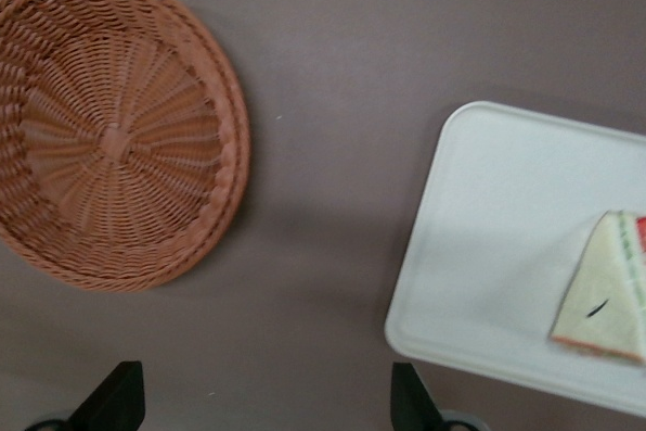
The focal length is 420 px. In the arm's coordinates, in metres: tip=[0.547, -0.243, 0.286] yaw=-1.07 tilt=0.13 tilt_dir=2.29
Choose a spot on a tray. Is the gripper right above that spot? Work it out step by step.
Tray: at (483, 249)
Going straight down, the gripper lands at: (322, 230)
Error right in the picture ≈ 0.163 m
Error up in the picture ≈ -0.016 m
Picture right, in the arm's axes = (cos(yaw), sin(yaw)) = (cos(-1.07), sin(-1.07)) = (0.480, -0.877)
Picture up, in the arm's axes = (-sin(yaw), cos(yaw)) = (0.877, 0.480)
Move = error right × picture right + error up × picture up = 0.163 × (0.480, -0.877) + (-0.016) × (0.877, 0.480) = (0.064, -0.151) m
Goal = tip + move = (0.547, -0.243) + (0.064, -0.151) = (0.611, -0.394) m
Distance to move = √(0.064² + (-0.151)²) = 0.164 m
Lined up (within 0.02 m)? 0.164 ≥ 0.02, so no
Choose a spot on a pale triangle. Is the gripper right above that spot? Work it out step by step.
Pale triangle: at (606, 292)
Going straight down, the gripper lands at: (322, 230)
Error right in the picture ≈ 0.279 m
Error up in the picture ≈ -0.056 m
Picture right, in the arm's axes = (cos(yaw), sin(yaw)) = (cos(-1.07), sin(-1.07)) = (0.480, -0.877)
Picture up, in the arm's axes = (-sin(yaw), cos(yaw)) = (0.877, 0.480)
Move = error right × picture right + error up × picture up = 0.279 × (0.480, -0.877) + (-0.056) × (0.877, 0.480) = (0.085, -0.272) m
Goal = tip + move = (0.547, -0.243) + (0.085, -0.272) = (0.632, -0.515) m
Distance to move = √(0.085² + (-0.272)²) = 0.285 m
Lined up (within 0.02 m)? 0.285 ≥ 0.02, so no
